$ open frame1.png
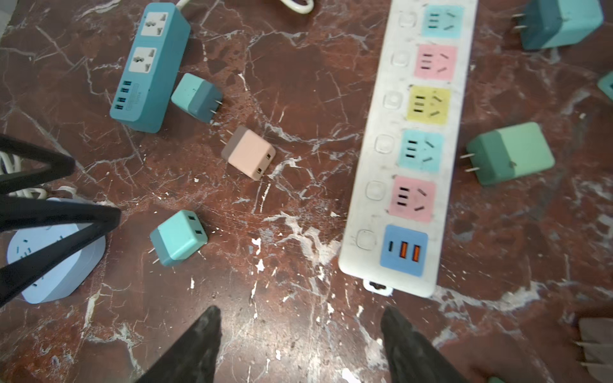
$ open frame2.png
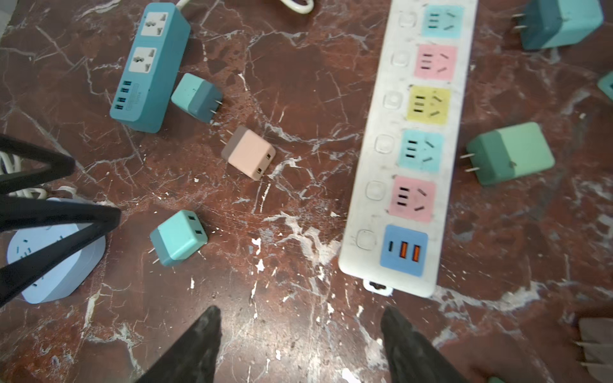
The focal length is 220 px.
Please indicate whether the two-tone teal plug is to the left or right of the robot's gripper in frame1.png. right
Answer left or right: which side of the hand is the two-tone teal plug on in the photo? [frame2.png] right
